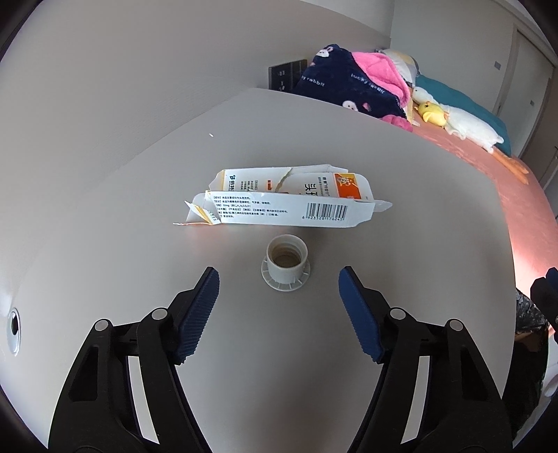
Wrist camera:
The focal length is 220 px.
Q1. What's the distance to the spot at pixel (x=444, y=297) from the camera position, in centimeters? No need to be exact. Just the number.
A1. 13

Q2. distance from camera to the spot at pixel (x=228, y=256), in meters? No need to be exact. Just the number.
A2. 0.15

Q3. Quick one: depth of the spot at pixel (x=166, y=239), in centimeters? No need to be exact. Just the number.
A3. 16

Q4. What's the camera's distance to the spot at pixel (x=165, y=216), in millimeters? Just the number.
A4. 173

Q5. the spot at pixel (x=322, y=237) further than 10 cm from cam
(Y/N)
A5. Y

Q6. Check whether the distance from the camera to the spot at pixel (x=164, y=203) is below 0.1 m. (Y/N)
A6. N

